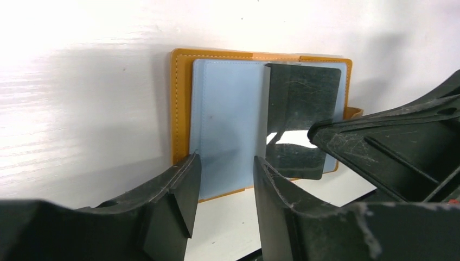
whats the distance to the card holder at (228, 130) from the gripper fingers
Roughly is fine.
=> about 2 cm
